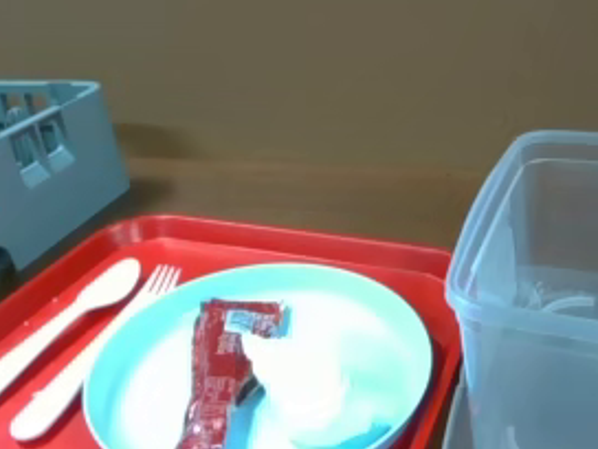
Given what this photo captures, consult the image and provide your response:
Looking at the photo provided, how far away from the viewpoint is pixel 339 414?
36.2 cm

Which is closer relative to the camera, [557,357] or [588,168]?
[557,357]

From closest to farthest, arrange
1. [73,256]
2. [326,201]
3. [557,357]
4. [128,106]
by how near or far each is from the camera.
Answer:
[557,357] → [73,256] → [326,201] → [128,106]

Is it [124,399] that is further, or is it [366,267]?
[366,267]

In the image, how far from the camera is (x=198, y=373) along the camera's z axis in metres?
0.40

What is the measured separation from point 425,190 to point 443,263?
5.33 inches

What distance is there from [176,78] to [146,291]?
27.4 centimetres

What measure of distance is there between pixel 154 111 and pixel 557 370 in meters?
0.54

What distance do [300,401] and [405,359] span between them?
63 mm

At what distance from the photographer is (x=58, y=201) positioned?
1.927 ft

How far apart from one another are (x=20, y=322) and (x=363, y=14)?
35.8cm

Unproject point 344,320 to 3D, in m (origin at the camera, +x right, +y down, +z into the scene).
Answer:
(0.027, 0.057, 0.434)

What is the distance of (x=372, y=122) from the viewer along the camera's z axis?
63.5cm

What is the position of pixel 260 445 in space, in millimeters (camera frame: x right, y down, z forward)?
(-19, 107, 353)

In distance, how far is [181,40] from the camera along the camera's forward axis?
0.67 m

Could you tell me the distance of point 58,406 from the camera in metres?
0.39

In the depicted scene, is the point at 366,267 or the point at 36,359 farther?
the point at 366,267

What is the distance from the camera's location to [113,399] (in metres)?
0.39

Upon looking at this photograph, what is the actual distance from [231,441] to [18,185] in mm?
296

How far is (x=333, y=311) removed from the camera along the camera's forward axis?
44.1 cm

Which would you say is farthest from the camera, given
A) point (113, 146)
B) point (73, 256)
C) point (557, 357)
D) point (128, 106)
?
point (128, 106)

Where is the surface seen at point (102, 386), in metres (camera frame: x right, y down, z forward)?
(-0.106, 0.087, 0.390)

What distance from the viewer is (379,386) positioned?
0.38 m
